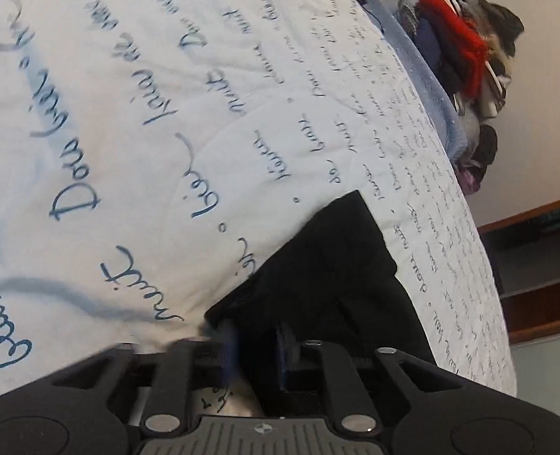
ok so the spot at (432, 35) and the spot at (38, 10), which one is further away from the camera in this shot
the spot at (432, 35)

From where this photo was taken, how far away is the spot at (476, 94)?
around 175.7 cm

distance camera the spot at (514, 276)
around 332.4 cm

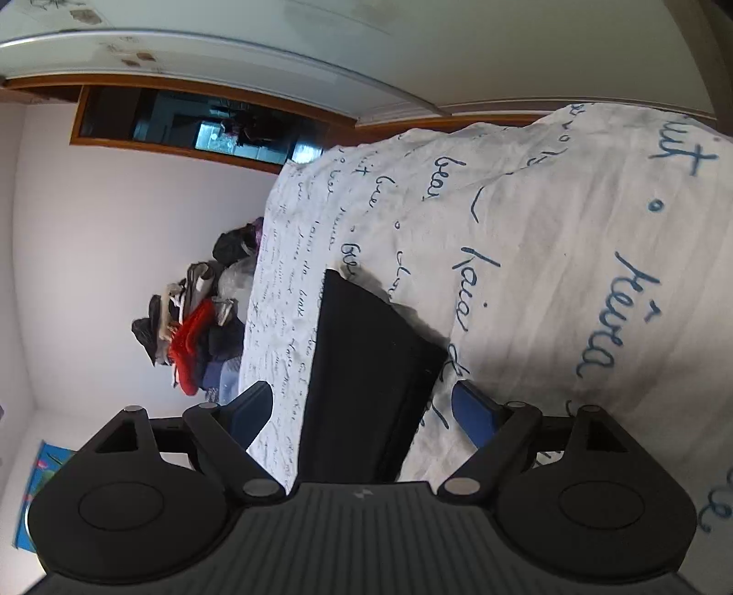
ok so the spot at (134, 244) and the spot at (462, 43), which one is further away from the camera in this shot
the spot at (134, 244)

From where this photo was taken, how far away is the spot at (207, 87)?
around 115.2 cm

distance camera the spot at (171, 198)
around 220.8 cm

